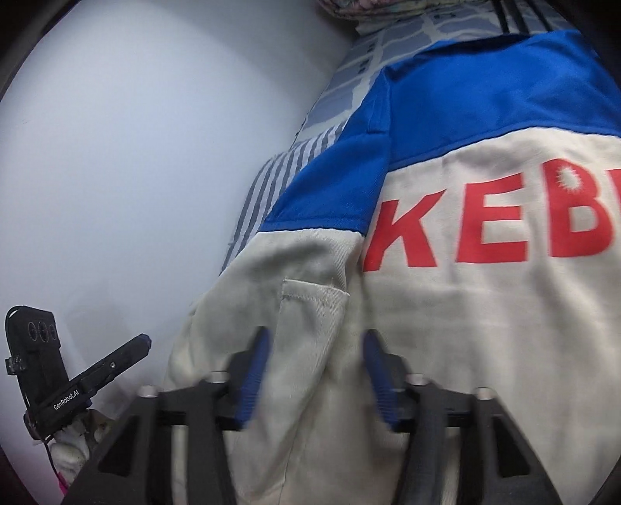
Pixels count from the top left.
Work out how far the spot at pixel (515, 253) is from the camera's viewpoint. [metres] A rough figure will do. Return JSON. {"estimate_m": 0.08}
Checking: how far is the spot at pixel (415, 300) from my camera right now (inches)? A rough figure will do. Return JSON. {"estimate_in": 4}
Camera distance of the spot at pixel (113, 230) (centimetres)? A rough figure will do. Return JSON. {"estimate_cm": 26}
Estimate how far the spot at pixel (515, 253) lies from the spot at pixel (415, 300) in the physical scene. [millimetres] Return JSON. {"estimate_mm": 58}
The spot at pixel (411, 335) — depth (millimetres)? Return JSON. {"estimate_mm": 106}
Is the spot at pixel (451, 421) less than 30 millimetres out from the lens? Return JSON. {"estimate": false}
